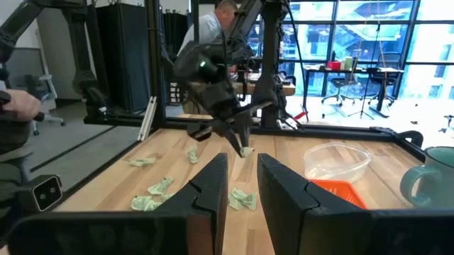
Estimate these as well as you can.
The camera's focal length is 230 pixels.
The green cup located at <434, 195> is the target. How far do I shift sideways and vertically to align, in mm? right 313 millimetres, down 170 millimetres
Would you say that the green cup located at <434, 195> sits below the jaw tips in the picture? yes
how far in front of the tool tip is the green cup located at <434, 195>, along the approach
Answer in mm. approx. 198 millimetres
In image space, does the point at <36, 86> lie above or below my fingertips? above
